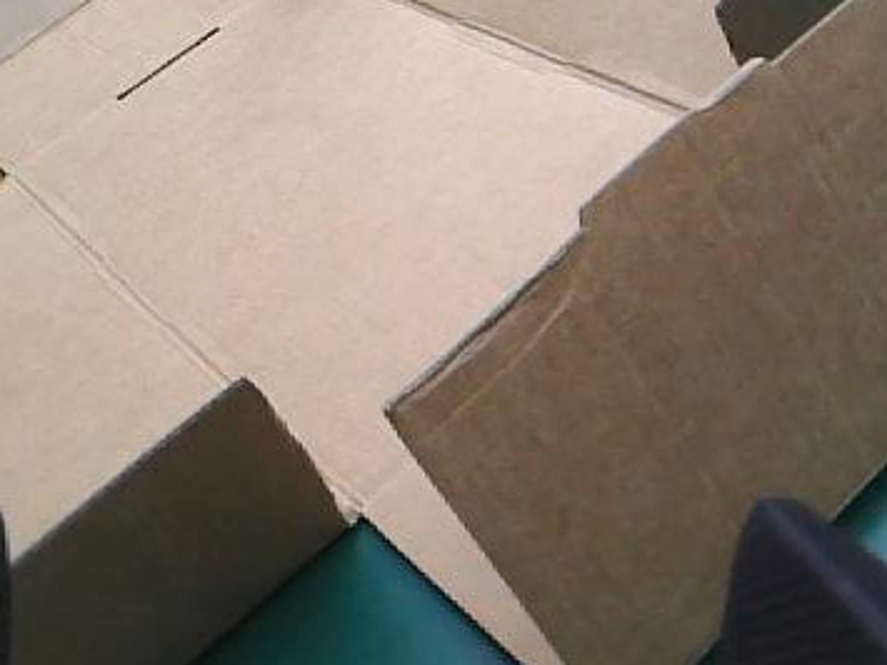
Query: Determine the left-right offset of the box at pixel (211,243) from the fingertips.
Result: 2.2 in left
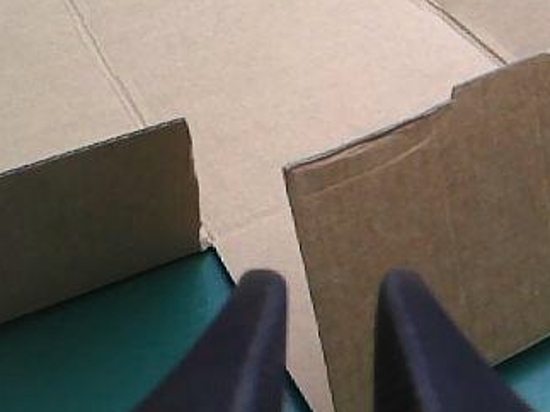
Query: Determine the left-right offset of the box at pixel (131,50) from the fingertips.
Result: 4.0 in left
